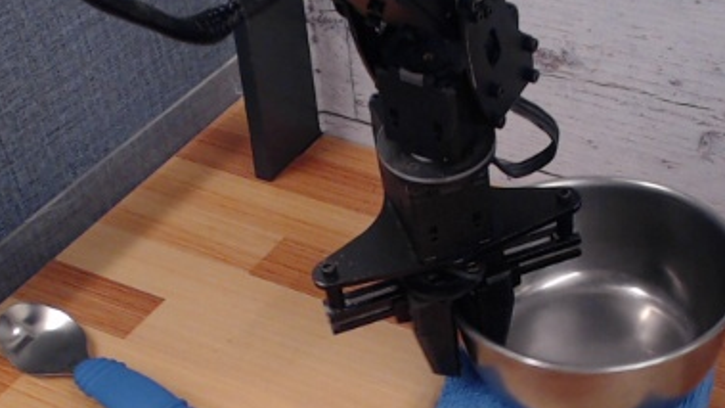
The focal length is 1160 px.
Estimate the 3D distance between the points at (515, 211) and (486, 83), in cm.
7.9
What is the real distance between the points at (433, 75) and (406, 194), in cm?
5.4
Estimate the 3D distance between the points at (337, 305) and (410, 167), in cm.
6.9
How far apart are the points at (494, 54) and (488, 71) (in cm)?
1.0
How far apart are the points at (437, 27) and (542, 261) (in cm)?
13.8
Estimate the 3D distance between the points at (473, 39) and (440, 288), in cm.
12.0
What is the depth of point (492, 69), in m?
0.358
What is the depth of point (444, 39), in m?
0.367
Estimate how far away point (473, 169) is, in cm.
38.0
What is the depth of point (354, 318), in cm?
43.3
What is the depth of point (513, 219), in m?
0.428
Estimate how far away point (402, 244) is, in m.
0.423
